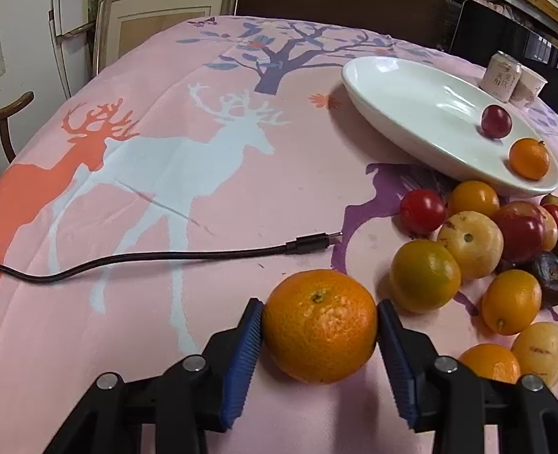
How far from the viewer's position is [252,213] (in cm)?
17.9

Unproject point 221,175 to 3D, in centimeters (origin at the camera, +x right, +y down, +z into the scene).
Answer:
(-3.9, -3.4, 19.6)

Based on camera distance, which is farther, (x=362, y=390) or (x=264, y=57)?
(x=264, y=57)

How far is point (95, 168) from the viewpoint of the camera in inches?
7.38

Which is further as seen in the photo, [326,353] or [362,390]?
[362,390]

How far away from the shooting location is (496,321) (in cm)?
12.3

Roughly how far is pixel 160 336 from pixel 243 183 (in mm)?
109

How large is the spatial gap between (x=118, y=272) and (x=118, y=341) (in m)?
0.038

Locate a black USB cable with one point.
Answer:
(129, 258)

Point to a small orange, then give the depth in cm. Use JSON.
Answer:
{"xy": [529, 159], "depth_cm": 21.0}

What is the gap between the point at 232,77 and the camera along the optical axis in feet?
1.003

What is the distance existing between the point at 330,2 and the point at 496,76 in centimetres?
82.5

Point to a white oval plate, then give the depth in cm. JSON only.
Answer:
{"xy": [402, 107], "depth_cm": 28.5}

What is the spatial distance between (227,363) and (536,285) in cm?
16.4

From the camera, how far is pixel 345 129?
25.4cm

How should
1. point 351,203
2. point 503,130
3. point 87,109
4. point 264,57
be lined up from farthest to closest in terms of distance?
point 264,57 → point 503,130 → point 87,109 → point 351,203

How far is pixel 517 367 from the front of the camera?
92mm

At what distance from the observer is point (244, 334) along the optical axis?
0.096 metres

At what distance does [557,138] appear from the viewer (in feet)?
1.143

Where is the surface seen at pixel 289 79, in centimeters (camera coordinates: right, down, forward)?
(0.8, -16.6, 31.3)

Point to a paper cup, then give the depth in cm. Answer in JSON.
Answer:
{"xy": [530, 86], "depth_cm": 37.5}

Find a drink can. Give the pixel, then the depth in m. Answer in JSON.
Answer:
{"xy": [500, 75], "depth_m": 0.384}

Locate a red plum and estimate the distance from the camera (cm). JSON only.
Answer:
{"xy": [496, 120], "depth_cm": 26.0}
